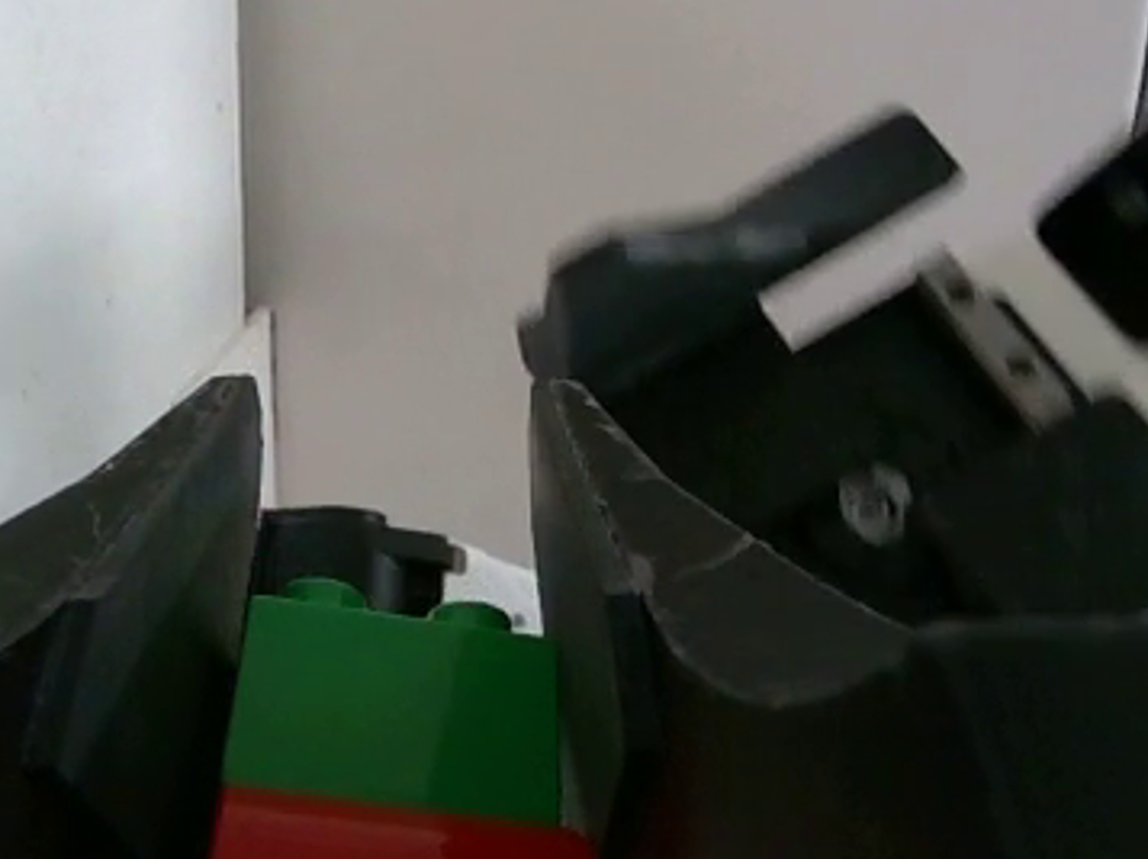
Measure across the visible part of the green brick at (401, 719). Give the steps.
True size ≈ 1.7 cm
Edges: (389, 803), (416, 618)
Apparent size = sqrt((416 - 389)^2 + (803 - 618)^2) = 187 px
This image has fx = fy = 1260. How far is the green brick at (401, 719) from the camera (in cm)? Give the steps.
Depth = focal length * true size / apparent size = 1260 * 1.7 / 187 = 11.5 cm
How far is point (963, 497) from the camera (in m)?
0.246
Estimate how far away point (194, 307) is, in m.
0.684
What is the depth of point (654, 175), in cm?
78.6
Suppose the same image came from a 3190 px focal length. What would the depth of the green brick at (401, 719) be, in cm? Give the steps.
Depth = focal length * true size / apparent size = 3190 * 1.7 / 187 = 29.0 cm
